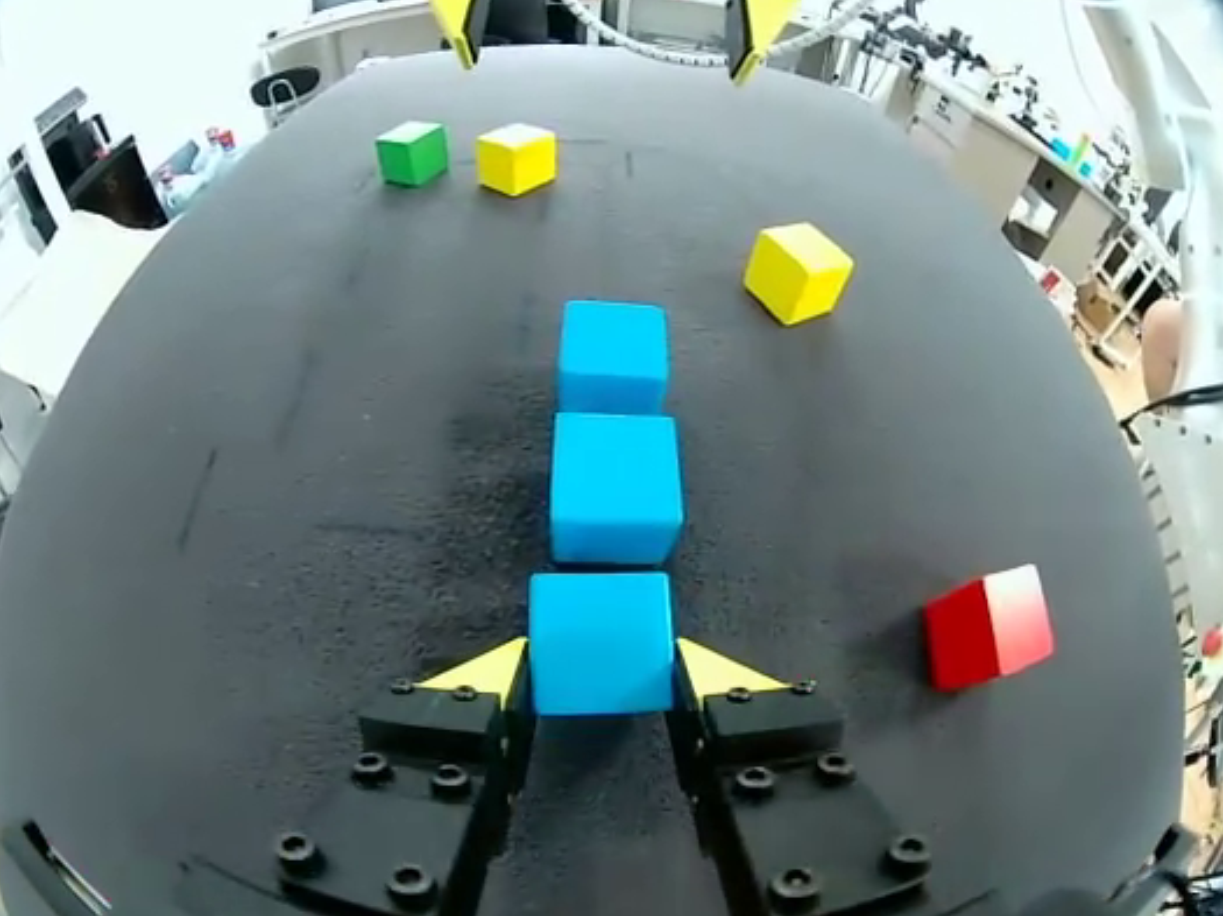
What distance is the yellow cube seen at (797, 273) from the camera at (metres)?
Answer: 0.170 m.
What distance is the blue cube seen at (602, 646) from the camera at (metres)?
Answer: 0.094 m.
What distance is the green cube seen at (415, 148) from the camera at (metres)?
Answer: 0.218 m.
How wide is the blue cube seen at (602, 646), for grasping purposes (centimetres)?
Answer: 3.0 cm.
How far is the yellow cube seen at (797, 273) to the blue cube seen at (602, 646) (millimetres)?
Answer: 154 mm.
